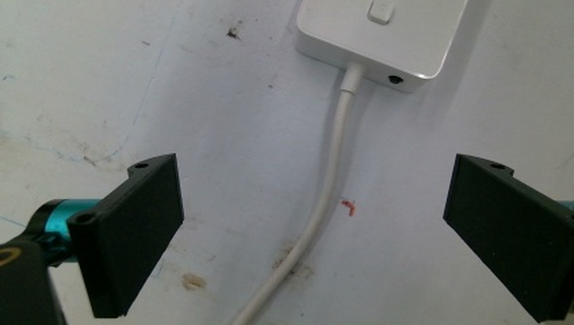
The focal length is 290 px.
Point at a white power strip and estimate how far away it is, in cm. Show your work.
Location: (391, 35)
Edges: (297, 46), (448, 46)
Size in the image = 448 - 297 = 151 px
Real size ≈ 8.6 cm
Distance = focal length * real size / size in the image = 290 * 8.6 / 151 = 16.5 cm
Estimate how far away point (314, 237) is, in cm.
18.8
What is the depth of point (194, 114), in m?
0.192
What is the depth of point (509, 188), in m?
0.077
